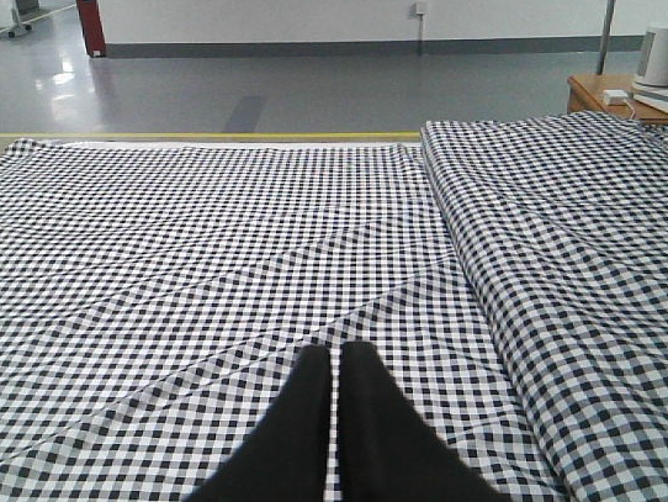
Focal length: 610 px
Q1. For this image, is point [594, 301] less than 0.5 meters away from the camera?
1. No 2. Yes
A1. 1

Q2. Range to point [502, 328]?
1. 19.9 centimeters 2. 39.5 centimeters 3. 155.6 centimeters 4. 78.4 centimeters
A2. 4

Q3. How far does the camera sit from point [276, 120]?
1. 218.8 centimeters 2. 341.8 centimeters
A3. 2

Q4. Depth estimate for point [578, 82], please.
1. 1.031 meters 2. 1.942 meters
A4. 2

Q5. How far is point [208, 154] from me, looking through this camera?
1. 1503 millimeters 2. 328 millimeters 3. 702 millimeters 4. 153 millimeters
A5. 1

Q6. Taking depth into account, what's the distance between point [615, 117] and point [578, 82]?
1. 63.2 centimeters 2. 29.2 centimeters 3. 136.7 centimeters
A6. 1

